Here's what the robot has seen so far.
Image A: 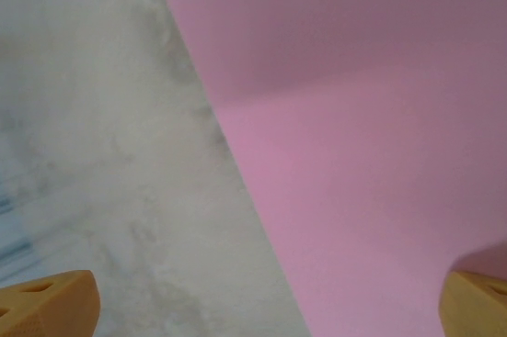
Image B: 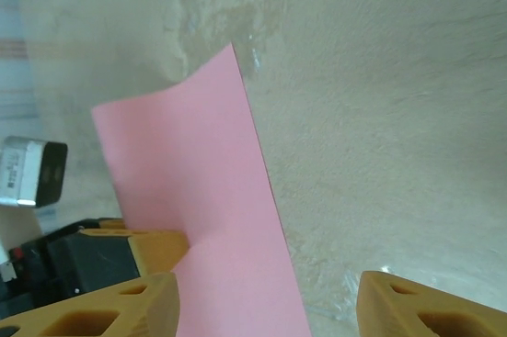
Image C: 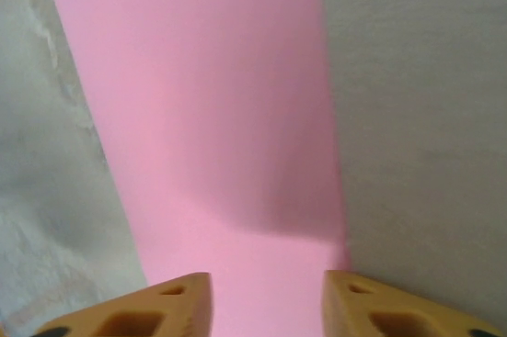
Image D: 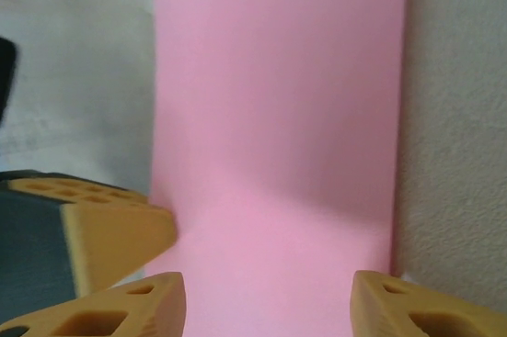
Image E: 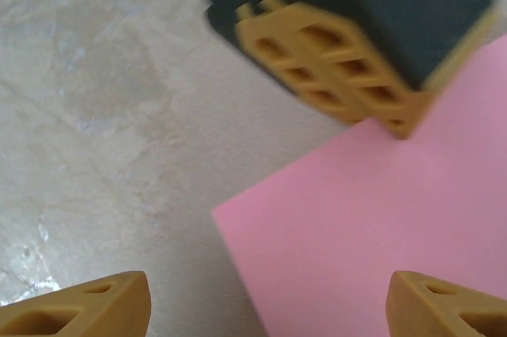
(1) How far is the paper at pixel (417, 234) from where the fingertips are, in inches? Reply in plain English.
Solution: The separation between the fingertips and the paper at pixel (417, 234) measures 2.3in.
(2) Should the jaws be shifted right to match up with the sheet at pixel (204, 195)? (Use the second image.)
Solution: No
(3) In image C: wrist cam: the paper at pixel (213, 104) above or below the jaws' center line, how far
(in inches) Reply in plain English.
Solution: The TCP, moving up or down in the tool frame to center on the paper at pixel (213, 104), needs to go 1.6in up.
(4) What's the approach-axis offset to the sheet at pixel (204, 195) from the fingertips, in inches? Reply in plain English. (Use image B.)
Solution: Depth-wise, along the approach, the sheet at pixel (204, 195) lies in front of the fingers by 5.3in.
